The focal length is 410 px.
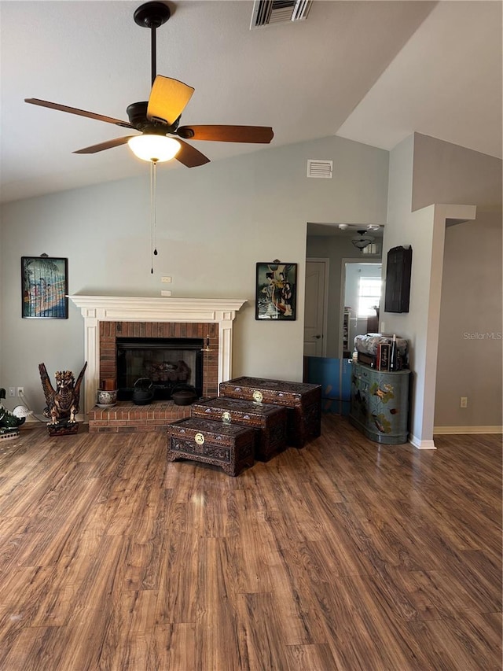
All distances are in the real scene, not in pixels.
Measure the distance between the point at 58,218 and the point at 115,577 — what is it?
3.98m

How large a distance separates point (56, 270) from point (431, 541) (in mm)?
4516

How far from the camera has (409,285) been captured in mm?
4449

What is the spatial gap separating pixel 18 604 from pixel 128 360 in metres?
3.24

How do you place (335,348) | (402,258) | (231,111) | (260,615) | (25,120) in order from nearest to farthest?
(260,615)
(25,120)
(231,111)
(402,258)
(335,348)

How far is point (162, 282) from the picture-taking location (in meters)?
4.88

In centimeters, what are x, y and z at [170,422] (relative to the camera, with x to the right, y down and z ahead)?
(-91, 98, 461)

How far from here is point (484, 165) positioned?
14.3 feet

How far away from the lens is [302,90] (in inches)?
139

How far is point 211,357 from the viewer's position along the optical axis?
16.1 ft

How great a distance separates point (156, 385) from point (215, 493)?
2.25 m

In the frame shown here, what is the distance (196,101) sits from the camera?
3.30 meters

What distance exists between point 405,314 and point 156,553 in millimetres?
3485

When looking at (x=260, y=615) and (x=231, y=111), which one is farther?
(x=231, y=111)

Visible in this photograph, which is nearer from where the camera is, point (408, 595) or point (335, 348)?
point (408, 595)

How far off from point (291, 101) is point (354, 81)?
559 millimetres

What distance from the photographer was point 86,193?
15.5ft

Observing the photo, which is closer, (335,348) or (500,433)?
(500,433)

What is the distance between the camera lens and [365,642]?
1.74 m

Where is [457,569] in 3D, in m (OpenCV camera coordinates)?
(1.13, 1.28, 2.24)

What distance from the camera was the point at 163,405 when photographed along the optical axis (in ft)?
15.5

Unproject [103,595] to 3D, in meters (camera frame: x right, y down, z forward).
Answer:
(-0.72, 1.26, 1.98)

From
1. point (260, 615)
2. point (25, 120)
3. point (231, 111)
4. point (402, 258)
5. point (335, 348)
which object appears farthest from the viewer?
point (335, 348)
